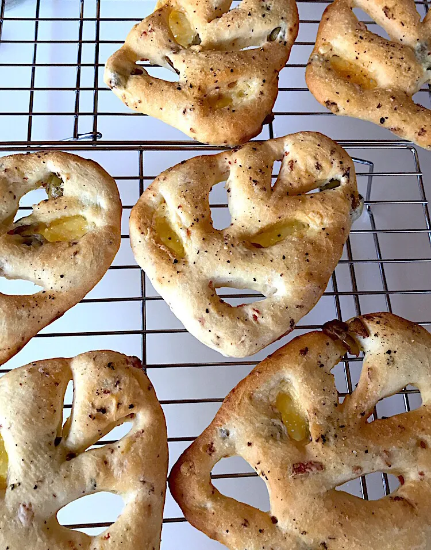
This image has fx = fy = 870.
Verify: width of the baked bread loaf at (254,237) > 24 centimeters?
No.
What distance separates the baked bread loaf at (254,237) from the camera? Report lengths in cm. Tell me briefly.
Approximately 53.1 centimeters.
